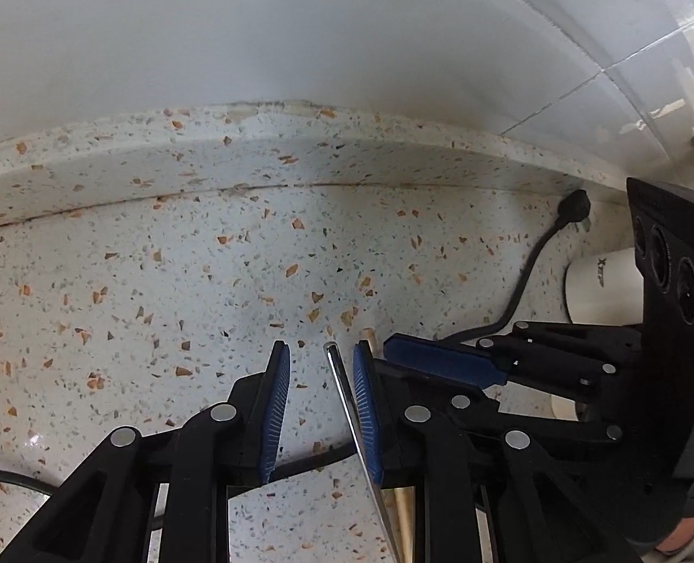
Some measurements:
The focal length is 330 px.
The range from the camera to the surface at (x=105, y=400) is 4 in.
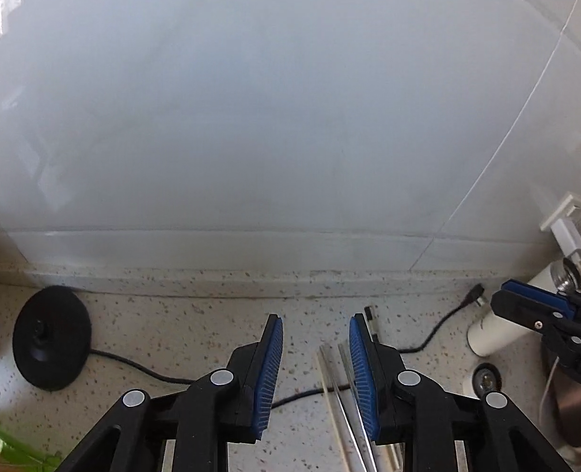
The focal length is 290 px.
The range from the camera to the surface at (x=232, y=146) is 9 in.
